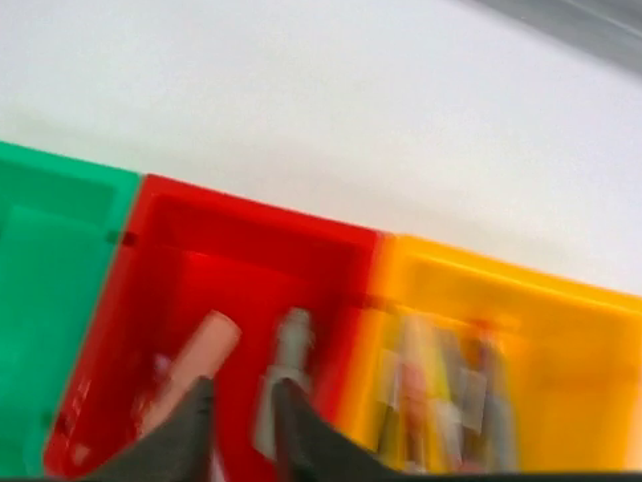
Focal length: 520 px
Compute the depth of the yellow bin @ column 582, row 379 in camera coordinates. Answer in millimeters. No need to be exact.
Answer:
About 244 millimetres.
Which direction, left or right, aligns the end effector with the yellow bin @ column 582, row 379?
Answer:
Right.
